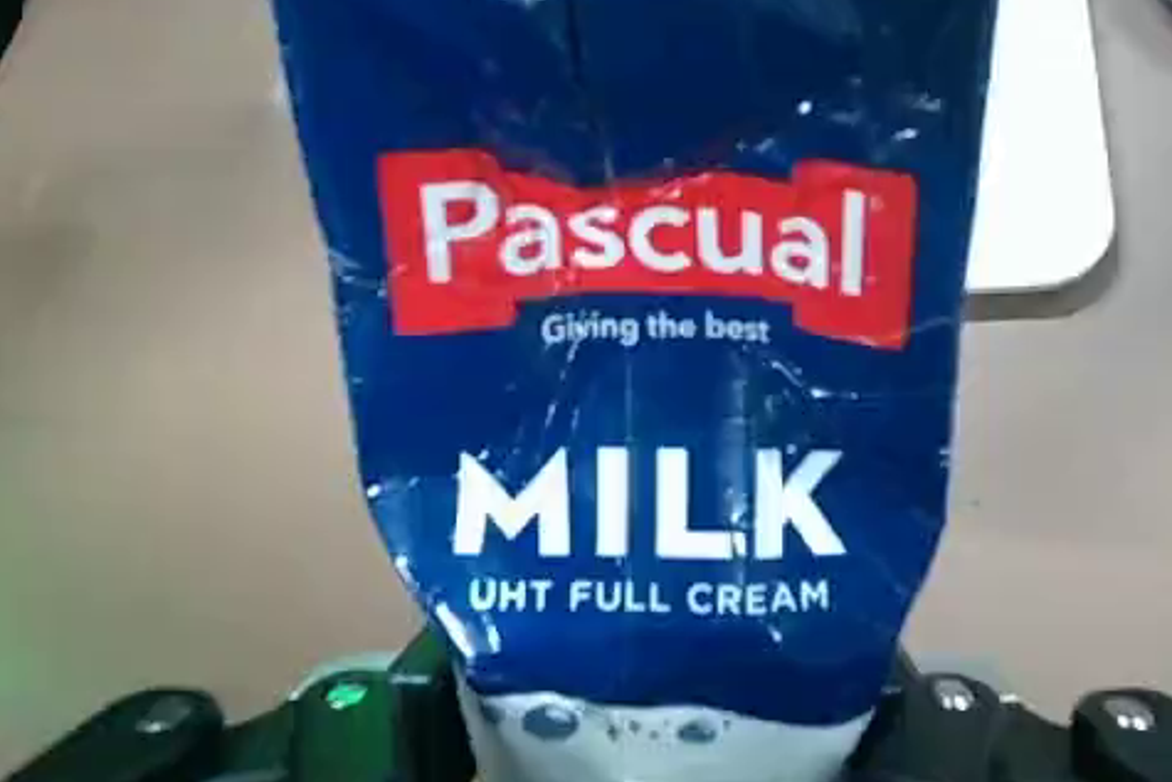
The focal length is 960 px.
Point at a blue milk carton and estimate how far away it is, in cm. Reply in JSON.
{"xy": [664, 304], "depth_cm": 8.1}
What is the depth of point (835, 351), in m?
0.082
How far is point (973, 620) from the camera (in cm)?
37.9
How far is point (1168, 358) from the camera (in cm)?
40.4
